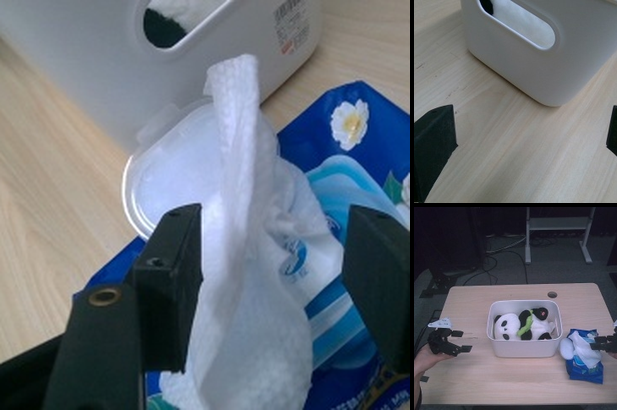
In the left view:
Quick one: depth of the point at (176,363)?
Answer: 0.075 meters
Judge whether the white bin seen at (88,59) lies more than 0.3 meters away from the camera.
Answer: nope
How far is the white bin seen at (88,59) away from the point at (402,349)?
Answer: 0.173 meters
